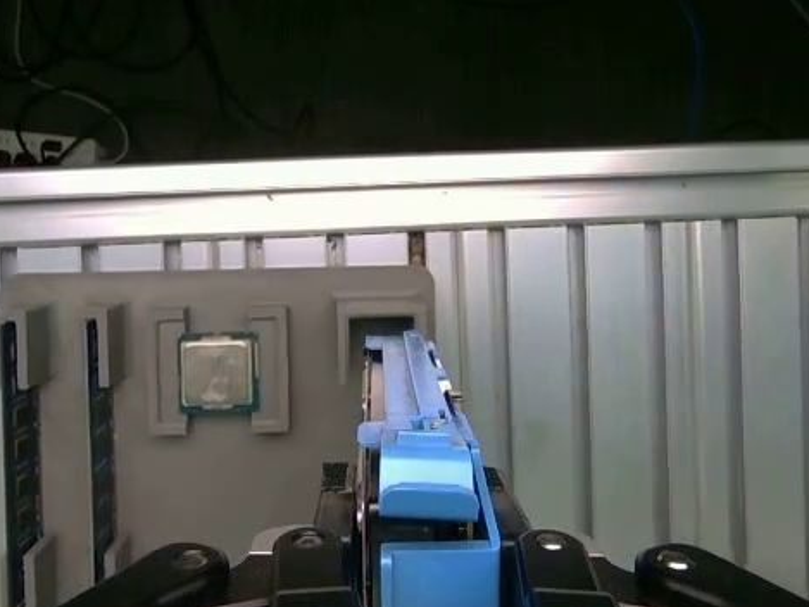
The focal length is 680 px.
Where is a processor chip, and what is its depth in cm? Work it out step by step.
Pixel: (218, 376)
Endpoints: (178, 374), (256, 371)
Size in pixels = sqrt((256 - 178)**2 + (374 - 371)**2) = 78 px
True size ~ 3.6 cm
Distance = focal length * true size / size in pixels = 680 * 3.6 / 78 = 31.4 cm
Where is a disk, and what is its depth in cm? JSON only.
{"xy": [414, 445], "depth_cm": 13.5}
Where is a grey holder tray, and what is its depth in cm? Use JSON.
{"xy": [137, 497], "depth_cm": 32.3}
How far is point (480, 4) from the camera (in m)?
1.18
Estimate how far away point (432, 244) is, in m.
0.34
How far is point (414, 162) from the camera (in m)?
0.34
